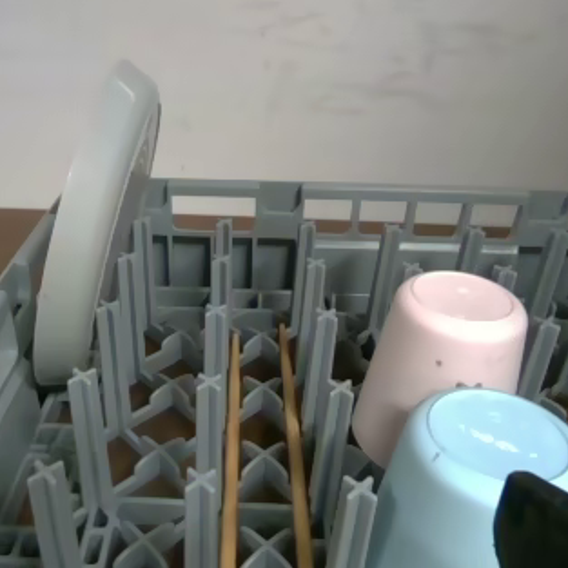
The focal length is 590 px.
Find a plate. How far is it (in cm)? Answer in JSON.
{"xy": [91, 213], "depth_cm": 25.3}
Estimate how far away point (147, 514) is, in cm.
27.7
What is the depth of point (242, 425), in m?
0.326
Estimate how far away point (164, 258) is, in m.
0.447
